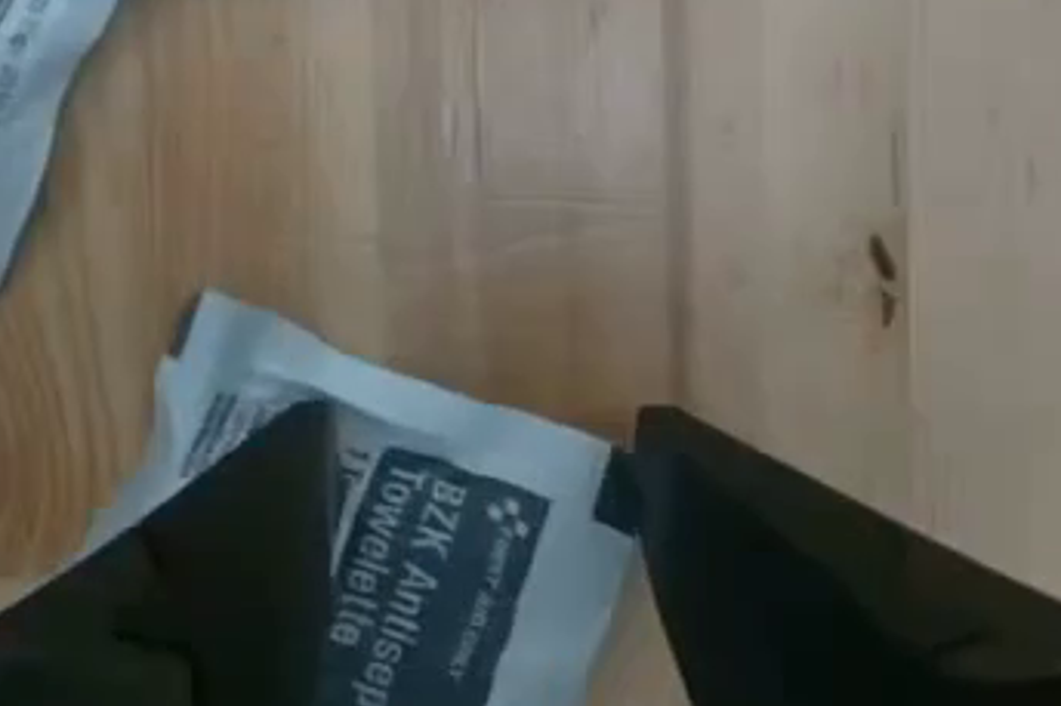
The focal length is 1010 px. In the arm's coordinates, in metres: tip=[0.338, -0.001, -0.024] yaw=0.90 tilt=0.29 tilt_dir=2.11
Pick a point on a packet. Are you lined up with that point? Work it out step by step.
Packet: pixel (405, 593)
Where the gripper would land: (485, 441)
Gap right in the image ≈ -0.010 m
Gap up in the image ≈ -0.012 m
Image right, in the arm's axes = (cos(yaw), sin(yaw)) = (cos(0.90), sin(0.90)) = (0.622, 0.783)
Image up, in the arm's axes = (-sin(yaw), cos(yaw)) = (-0.783, 0.622)
Move = gap right * image right + gap up * image up = -0.010 * (0.622, 0.783) + (-0.012) * (-0.783, 0.622) = (0.003, -0.015) m
New position = tip + move = (0.338, -0.001) + (0.003, -0.015) = (0.341, -0.016) m
Length of the move = sqrt(0.003^2 + (-0.015)^2) = 0.015 m
Lined up (within 0.02 m)? 0.015 < 0.02, so yes
